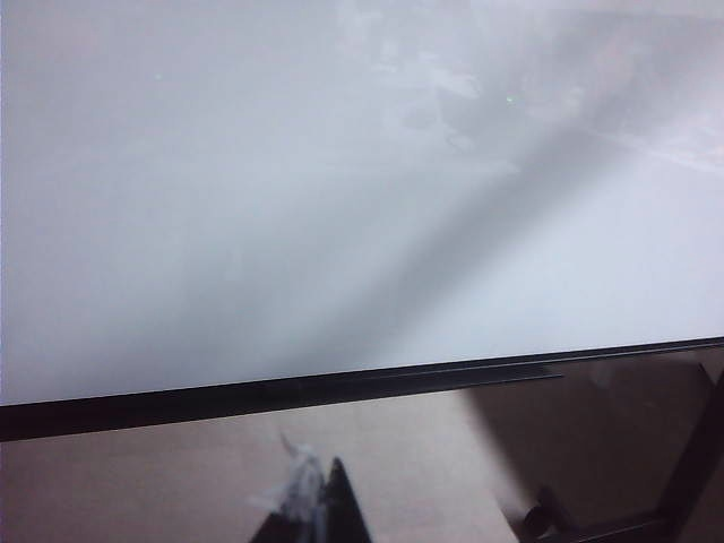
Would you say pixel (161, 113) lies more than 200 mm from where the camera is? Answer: Yes
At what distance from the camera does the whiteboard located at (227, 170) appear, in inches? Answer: ~14.8 in
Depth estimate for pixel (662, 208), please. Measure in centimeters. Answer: ~51.2 cm
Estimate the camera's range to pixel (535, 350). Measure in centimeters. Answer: ~54.8 cm
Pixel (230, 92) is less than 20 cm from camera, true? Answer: No
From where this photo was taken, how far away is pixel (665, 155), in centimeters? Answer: ~48.4 cm
